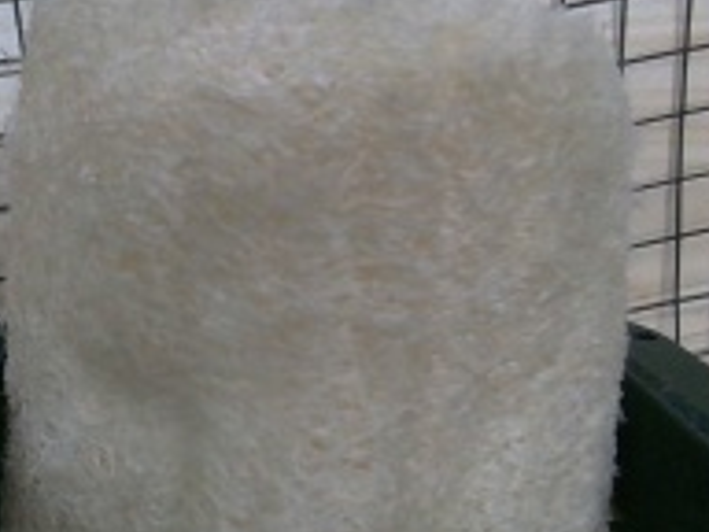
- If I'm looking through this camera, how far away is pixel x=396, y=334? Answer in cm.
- 6.9 cm or so.
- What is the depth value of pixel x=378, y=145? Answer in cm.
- It's 6.6 cm away.
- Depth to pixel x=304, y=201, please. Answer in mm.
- Close to 65 mm.
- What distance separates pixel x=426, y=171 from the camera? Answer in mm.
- 68 mm from the camera.
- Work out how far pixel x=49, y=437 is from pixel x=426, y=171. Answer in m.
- Roughly 0.041 m.
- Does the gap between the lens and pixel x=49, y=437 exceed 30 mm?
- yes
